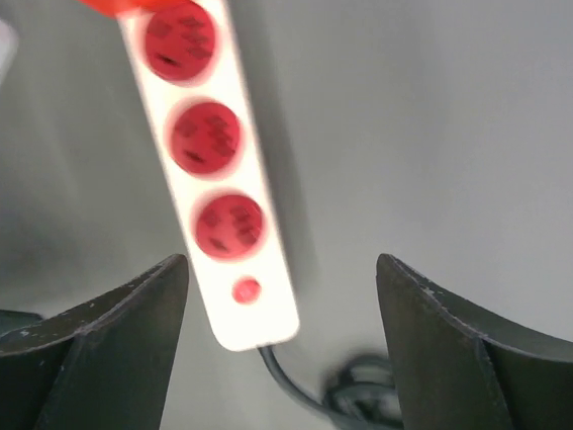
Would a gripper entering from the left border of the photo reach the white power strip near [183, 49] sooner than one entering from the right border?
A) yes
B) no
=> A) yes
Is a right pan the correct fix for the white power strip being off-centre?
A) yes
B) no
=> B) no
